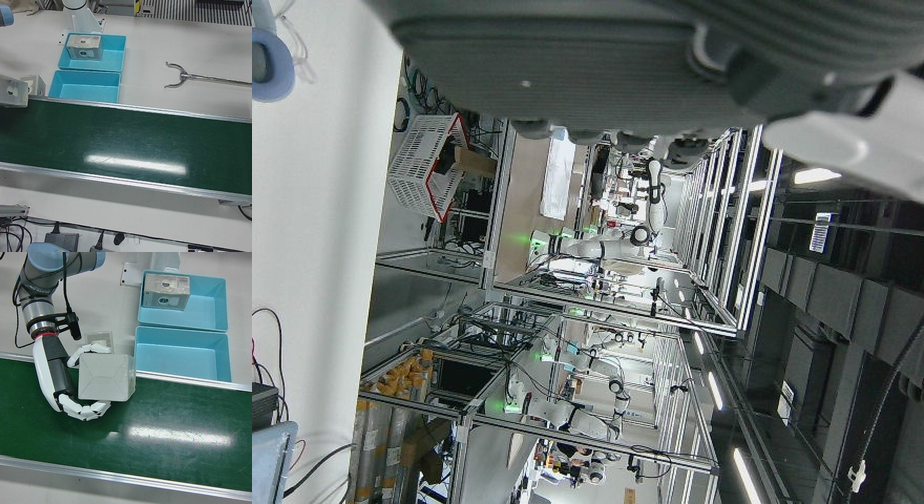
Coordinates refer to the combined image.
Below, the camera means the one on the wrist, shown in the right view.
<question>Please report the distance between the lens and the dark underside near (672, 64).</question>
<answer>The camera is separated from the dark underside near (672, 64) by 9.2 centimetres.</answer>
<question>Distance of the dark underside near (672, 64) relative to the spot at pixel (692, 82)?</question>
<answer>The Euclidean distance from the spot at pixel (692, 82) to the dark underside near (672, 64) measures 0.7 centimetres.</answer>
<question>Depth-wise, which is further back, the spot at pixel (833, 25) or the spot at pixel (483, 83)?</question>
<answer>Comparing the spot at pixel (833, 25) with the spot at pixel (483, 83), the object at greater depth is the spot at pixel (483, 83).</answer>
<question>In this picture, how far from the camera is the spot at pixel (867, 47)?</question>
<answer>Looking through the camera, the spot at pixel (867, 47) is about 7.3 centimetres away.</answer>
<question>What's the distance from my viewpoint to the spot at pixel (824, 110)?</question>
<answer>From the viewpoint of this photo, the spot at pixel (824, 110) is 9.2 centimetres away.</answer>
<question>how far apart the spot at pixel (833, 25) and the spot at pixel (483, 83)</question>
<answer>The segment joining the spot at pixel (833, 25) and the spot at pixel (483, 83) has a length of 6.9 centimetres.</answer>
<question>depth check: the spot at pixel (692, 82) vs the spot at pixel (361, 212), which is farther</question>
<answer>Ranking the spot at pixel (692, 82) and the spot at pixel (361, 212) by depth, the farther comes out as the spot at pixel (361, 212).</answer>
